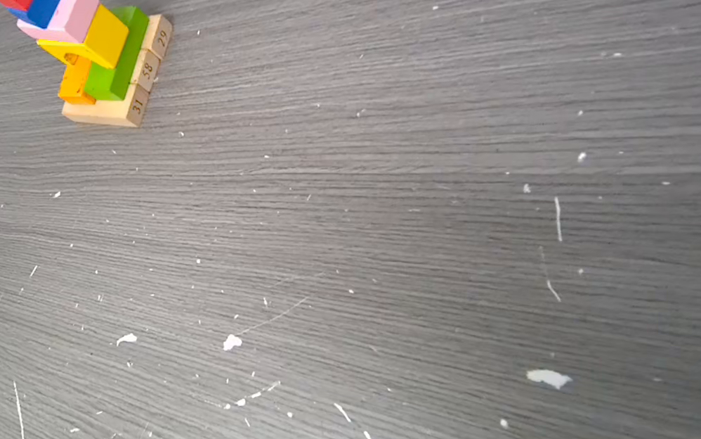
Compare pixel (343, 404) with pixel (258, 131): which one is closer to the camera? Answer: Pixel (343, 404)
From the camera, how far is pixel (120, 364)? No need to be exact. Answer: 0.26 m
Is it the case that pixel (615, 214) is closer to the camera than pixel (284, 138)? Answer: Yes
depth from camera for pixel (258, 399)
No need to be exact. Answer: 0.23 m
In this picture, how far from the camera is pixel (217, 233)? No need to be exact. Answer: 0.26 m
